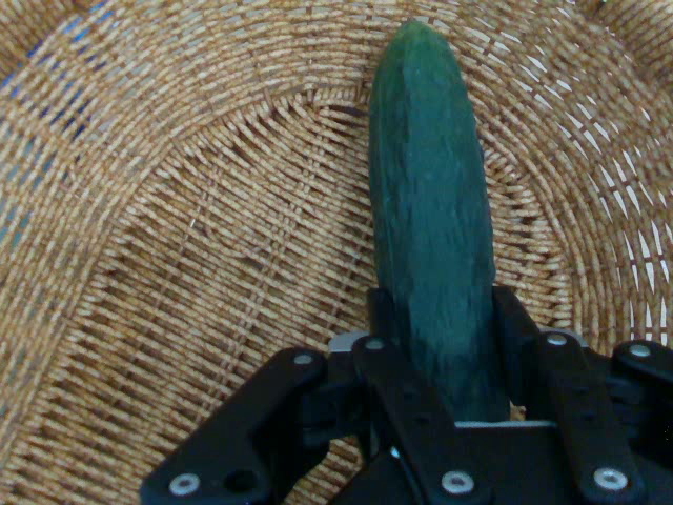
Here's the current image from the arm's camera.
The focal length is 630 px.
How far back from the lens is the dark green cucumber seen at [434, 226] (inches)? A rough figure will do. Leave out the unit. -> 7
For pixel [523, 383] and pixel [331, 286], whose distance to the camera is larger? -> pixel [331, 286]
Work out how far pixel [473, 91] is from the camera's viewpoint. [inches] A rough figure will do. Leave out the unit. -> 9
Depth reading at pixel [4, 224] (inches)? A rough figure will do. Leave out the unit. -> 9
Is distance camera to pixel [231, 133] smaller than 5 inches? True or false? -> False
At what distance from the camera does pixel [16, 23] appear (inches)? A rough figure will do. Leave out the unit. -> 8
